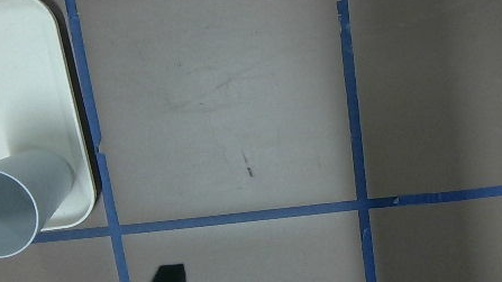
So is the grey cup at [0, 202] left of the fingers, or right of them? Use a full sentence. Compared with the jaws, the grey cup at [0, 202] is off to the left.
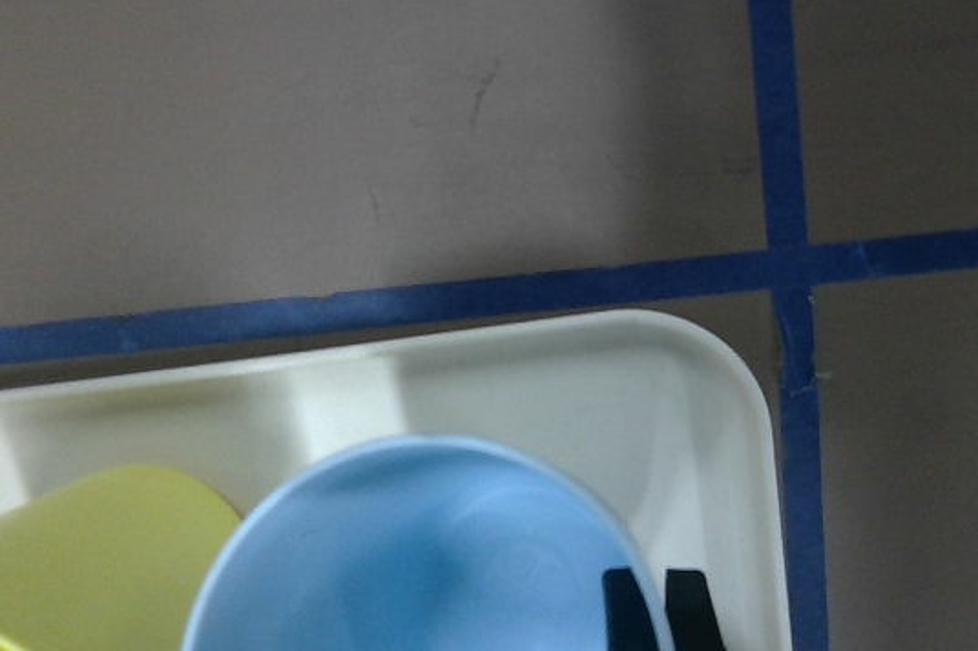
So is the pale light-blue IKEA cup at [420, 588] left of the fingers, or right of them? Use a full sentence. Compared with the jaws, the pale light-blue IKEA cup at [420, 588] is off to the left.
